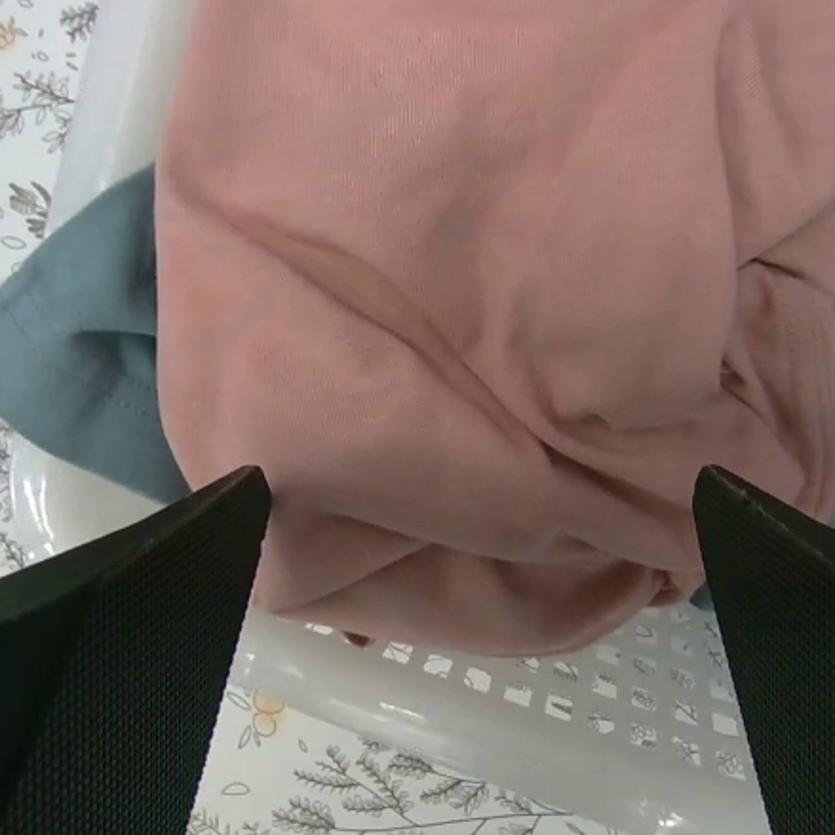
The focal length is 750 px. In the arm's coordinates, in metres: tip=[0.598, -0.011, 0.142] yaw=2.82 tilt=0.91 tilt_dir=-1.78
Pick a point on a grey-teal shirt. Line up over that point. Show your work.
Grey-teal shirt: pixel (69, 356)
Going straight down, the gripper lands at: (486, 478)
Offset right in the image ~ -0.098 m
Offset up in the image ~ 0.028 m
Image right, in the arm's axes = (cos(yaw), sin(yaw)) = (cos(2.82), sin(2.82)) = (-0.949, 0.316)
Image up, in the arm's axes = (-sin(yaw), cos(yaw)) = (-0.316, -0.949)
Move = offset right * image right + offset up * image up = -0.098 * (-0.949, 0.316) + 0.028 * (-0.316, -0.949) = (0.084, -0.058) m
New position = tip + move = (0.598, -0.011) + (0.084, -0.058) = (0.682, -0.069) m
Distance to move = sqrt(0.084**2 + (-0.058)**2) = 0.102 m
Lined up already (within 0.02 m)? 0.102 >= 0.02, so no
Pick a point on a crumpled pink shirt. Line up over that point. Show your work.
Crumpled pink shirt: pixel (504, 208)
Going straight down, the gripper lands at: (486, 478)
Offset right in the image ~ 0.005 m
Offset up in the image ~ 0.059 m
Image right, in the arm's axes = (cos(yaw), sin(yaw)) = (cos(2.82), sin(2.82)) = (-0.949, 0.316)
Image up, in the arm's axes = (-sin(yaw), cos(yaw)) = (-0.316, -0.949)
Move = offset right * image right + offset up * image up = 0.005 * (-0.949, 0.316) + 0.059 * (-0.316, -0.949) = (-0.023, -0.054) m
New position = tip + move = (0.598, -0.011) + (-0.023, -0.054) = (0.575, -0.065) m
Distance to move = sqrt((-0.023)**2 + (-0.054)**2) = 0.059 m
Lined up already (within 0.02 m)? 0.059 >= 0.02, so no
